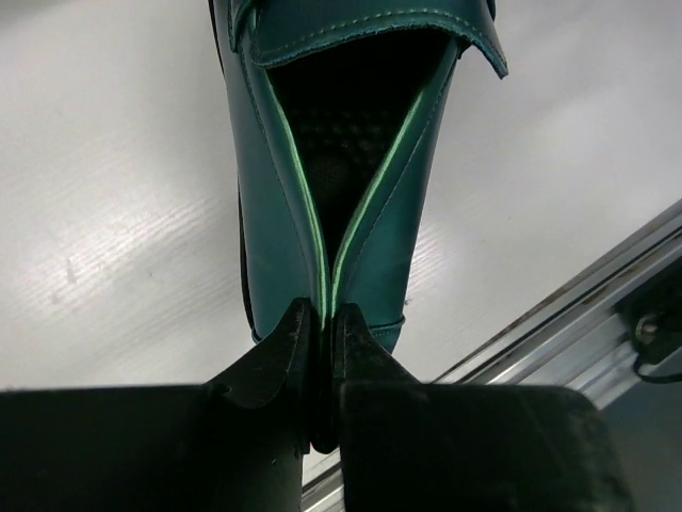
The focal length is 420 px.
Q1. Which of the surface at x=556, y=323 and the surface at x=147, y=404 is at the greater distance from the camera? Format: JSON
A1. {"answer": "surface at x=556, y=323"}

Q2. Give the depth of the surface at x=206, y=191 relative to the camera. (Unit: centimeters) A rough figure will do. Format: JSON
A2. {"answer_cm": 29}

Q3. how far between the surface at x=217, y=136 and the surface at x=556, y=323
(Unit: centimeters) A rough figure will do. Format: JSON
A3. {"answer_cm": 32}

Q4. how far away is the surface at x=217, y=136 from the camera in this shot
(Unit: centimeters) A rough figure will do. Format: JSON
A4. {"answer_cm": 29}

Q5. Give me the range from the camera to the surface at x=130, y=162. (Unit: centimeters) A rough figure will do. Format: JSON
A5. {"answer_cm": 28}

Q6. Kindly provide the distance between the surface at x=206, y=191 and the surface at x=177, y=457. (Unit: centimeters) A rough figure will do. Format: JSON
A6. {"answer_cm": 28}

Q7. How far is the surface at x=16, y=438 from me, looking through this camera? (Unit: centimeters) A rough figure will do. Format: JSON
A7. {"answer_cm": 3}

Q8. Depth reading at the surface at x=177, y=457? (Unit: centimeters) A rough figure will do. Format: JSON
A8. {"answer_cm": 3}

